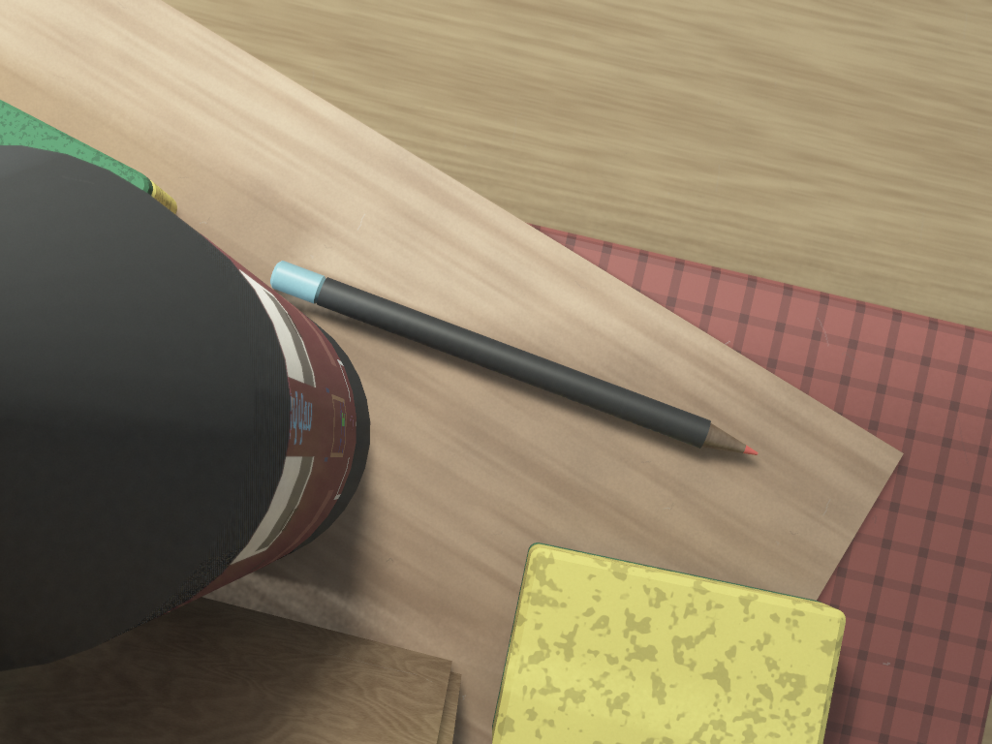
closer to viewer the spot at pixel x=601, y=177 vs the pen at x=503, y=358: pen at x=503, y=358
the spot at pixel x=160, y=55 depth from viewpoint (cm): 38.2
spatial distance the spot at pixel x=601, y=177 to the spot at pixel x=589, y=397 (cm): 86.3
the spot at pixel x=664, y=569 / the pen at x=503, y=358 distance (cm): 7.4
